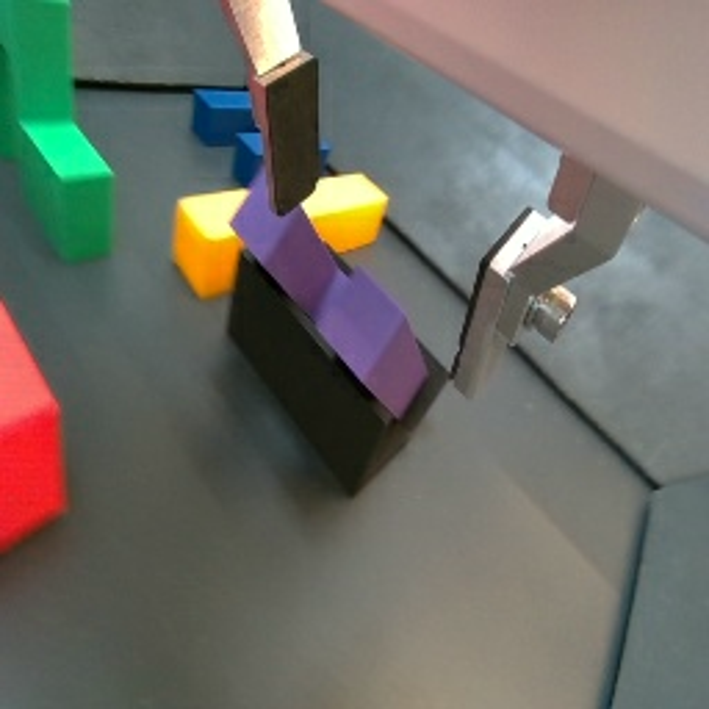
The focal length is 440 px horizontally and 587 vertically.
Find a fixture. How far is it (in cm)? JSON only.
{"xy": [314, 397], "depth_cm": 24.5}
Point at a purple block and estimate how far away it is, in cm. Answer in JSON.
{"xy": [347, 314], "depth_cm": 19.9}
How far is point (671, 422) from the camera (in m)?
0.361
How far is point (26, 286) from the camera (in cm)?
25.0
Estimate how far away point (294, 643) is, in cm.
18.9
